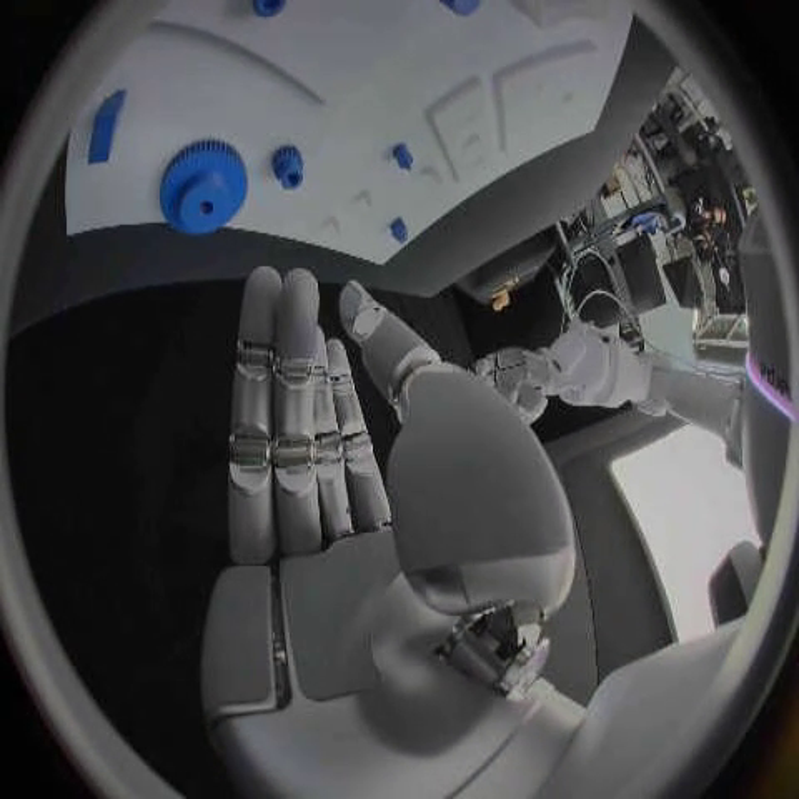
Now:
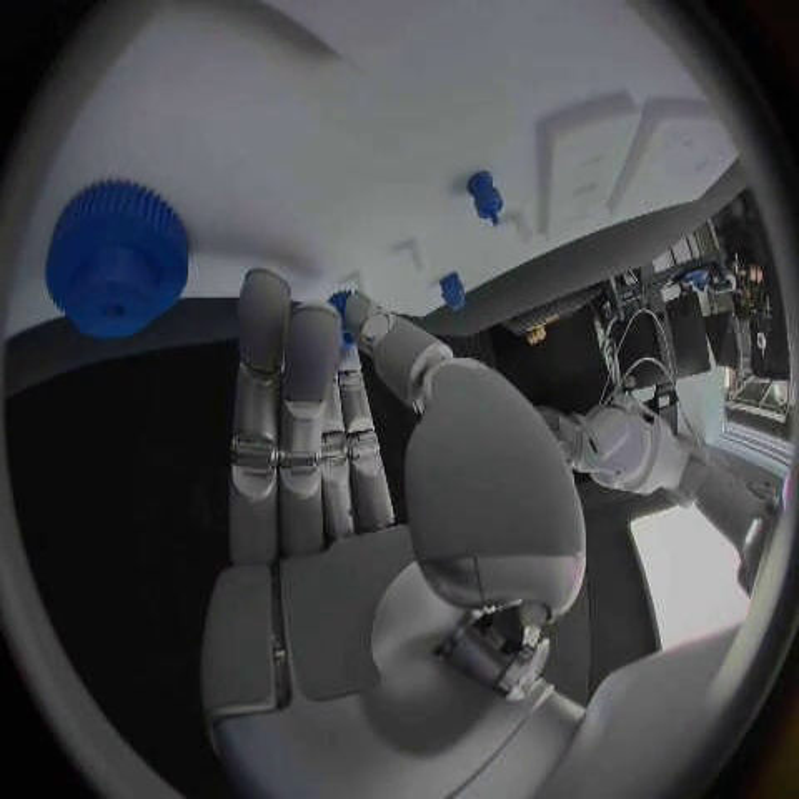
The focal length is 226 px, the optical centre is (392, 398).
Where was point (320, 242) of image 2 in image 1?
[313, 193]
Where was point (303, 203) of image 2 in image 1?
[307, 169]
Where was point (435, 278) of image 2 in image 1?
[386, 223]
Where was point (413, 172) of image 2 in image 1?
[362, 150]
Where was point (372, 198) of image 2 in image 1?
[341, 166]
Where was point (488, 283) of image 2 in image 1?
[430, 228]
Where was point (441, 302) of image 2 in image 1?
[395, 244]
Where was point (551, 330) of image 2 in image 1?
[515, 295]
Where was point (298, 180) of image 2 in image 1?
[306, 157]
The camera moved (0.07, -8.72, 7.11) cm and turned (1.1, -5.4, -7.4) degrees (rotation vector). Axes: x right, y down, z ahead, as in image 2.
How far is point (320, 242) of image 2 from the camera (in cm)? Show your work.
In image 1: (313, 193)
Lens distortion: too large to triangulate
Estimated depth ≈ 10.1 cm
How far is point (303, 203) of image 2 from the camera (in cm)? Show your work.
In image 1: (307, 169)
Lens distortion: too large to triangulate
Estimated depth ≈ 7.5 cm
